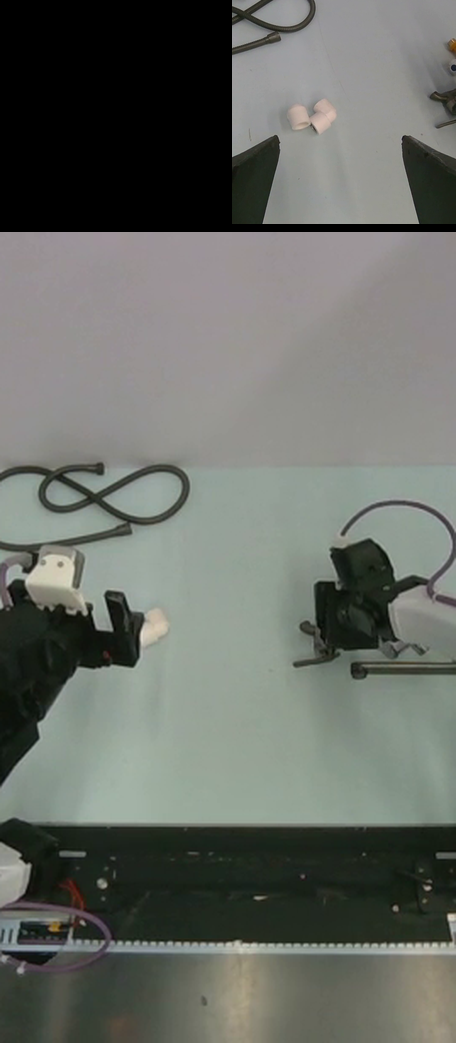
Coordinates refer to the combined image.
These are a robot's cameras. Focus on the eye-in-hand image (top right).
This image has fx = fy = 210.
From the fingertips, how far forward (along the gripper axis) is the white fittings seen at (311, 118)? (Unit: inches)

about 6.1 inches

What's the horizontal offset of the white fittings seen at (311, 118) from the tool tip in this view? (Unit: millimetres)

left 53 millimetres

